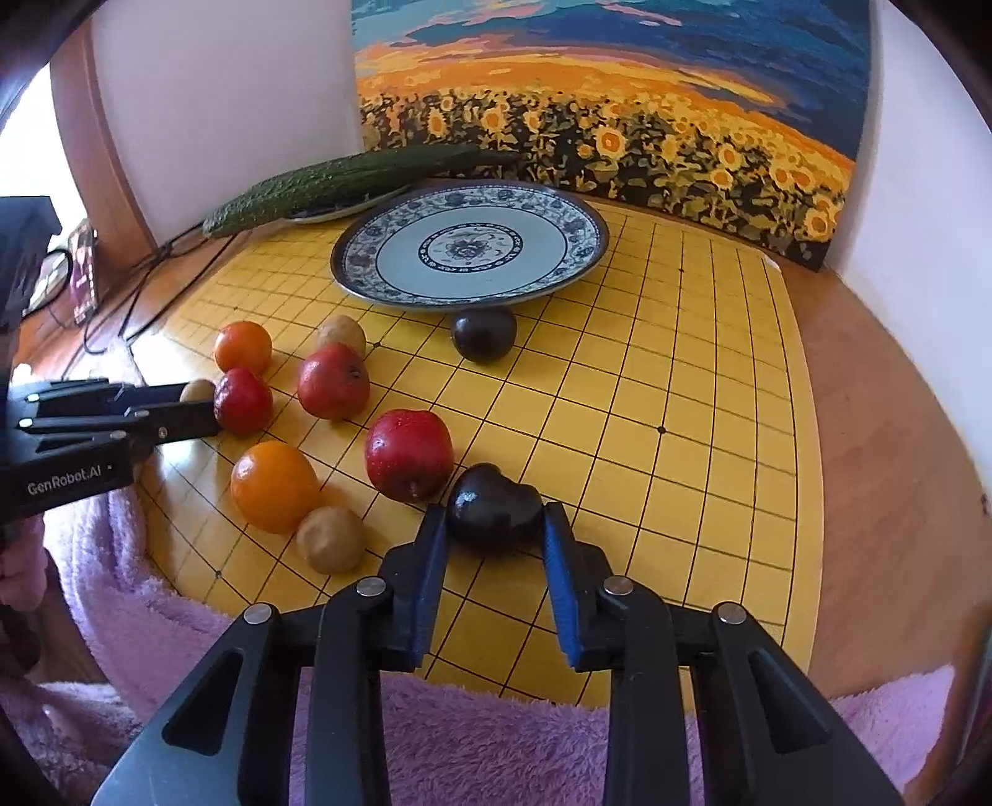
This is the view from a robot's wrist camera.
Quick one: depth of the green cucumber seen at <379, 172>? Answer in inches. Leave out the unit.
10.0
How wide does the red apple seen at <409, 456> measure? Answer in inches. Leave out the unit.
1.2
